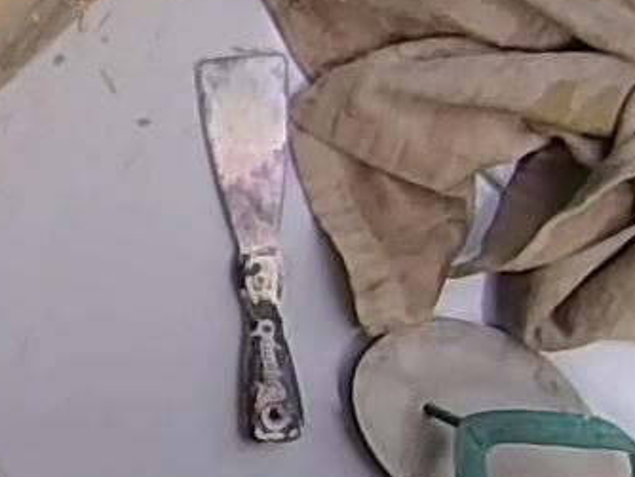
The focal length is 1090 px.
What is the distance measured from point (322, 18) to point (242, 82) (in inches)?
2.20

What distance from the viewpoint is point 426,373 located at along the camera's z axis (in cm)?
58.4

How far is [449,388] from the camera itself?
1.926 ft

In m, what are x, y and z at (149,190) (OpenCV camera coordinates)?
(-0.089, -0.025, 0.568)

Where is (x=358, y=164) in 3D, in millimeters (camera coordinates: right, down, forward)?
(21, -40, 589)

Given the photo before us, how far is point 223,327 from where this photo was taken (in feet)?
1.877

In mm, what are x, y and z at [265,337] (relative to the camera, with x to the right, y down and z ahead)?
(-28, 51, 568)

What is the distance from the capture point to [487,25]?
0.559 metres

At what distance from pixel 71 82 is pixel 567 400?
310 millimetres

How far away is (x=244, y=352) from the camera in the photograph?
1.879 feet

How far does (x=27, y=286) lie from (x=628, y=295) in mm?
305

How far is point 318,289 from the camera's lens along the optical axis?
0.579 meters

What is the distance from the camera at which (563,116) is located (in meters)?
0.566

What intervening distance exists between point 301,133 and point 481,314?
0.448ft

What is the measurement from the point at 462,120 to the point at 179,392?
0.204m

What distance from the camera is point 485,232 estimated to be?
0.604m

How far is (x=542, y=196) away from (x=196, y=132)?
186 mm

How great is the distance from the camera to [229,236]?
0.573m
